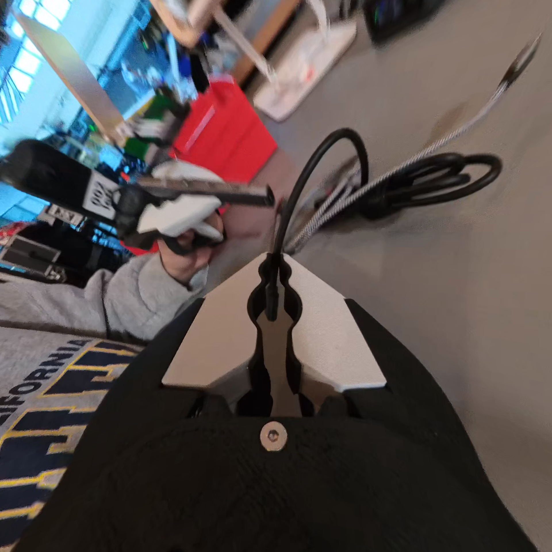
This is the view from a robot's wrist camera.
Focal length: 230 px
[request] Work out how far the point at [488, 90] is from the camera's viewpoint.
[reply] That's 174 millimetres.
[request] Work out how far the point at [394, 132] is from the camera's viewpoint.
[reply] That's 220 millimetres.
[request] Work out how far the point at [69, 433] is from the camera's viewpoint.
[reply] That's 238 millimetres.
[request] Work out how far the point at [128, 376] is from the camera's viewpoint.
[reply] That's 67 millimetres.
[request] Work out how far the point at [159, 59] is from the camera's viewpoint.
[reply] That's 4296 millimetres.
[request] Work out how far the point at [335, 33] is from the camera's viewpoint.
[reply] That's 385 millimetres.
